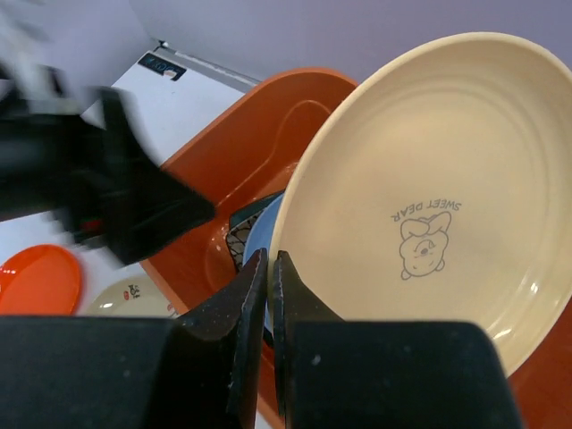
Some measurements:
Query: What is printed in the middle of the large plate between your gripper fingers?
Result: A cartoon bear with lettering
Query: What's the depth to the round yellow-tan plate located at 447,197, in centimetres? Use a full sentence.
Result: The camera sees the round yellow-tan plate located at 447,197 at a depth of 17.6 centimetres.
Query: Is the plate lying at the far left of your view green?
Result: No, it's orange-red
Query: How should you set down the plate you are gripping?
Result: Keep a steady grip on its rim, lower it slowly, and release it only once it is supported.
